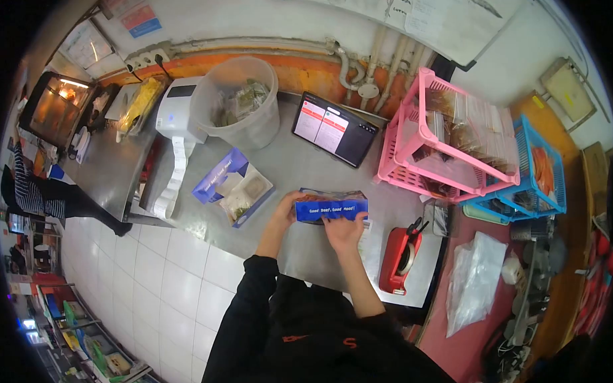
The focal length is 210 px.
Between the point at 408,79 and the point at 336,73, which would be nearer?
the point at 408,79

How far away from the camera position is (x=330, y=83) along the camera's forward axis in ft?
1.97

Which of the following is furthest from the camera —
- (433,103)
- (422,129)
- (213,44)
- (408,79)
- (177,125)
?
(177,125)

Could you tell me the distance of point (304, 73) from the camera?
58.2 cm

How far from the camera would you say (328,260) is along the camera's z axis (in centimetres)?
60.2

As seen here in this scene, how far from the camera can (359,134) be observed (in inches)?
22.38

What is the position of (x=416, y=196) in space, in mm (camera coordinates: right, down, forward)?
(369, 15, 618)

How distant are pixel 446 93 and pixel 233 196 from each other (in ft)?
2.14

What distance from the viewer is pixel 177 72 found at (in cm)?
64.9

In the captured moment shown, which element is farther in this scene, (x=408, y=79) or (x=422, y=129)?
(x=408, y=79)

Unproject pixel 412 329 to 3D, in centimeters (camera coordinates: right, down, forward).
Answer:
(58.8, 76.3, 83.3)

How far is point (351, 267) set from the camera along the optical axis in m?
0.43

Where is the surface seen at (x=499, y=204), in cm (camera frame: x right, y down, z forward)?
(72.3, 4.0, 50.9)

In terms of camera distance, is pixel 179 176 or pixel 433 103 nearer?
pixel 433 103

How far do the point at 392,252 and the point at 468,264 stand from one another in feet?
0.94

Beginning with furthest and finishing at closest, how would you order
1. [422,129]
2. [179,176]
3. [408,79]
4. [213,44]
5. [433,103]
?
[179,176]
[213,44]
[408,79]
[433,103]
[422,129]

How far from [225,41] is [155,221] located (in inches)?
32.64

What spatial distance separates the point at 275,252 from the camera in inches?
17.69

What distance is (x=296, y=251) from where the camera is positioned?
23.78 inches

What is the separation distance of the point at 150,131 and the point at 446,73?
1.05 meters

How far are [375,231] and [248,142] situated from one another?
0.49m

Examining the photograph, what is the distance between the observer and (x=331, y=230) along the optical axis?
498mm

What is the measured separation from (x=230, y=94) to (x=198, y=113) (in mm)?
140
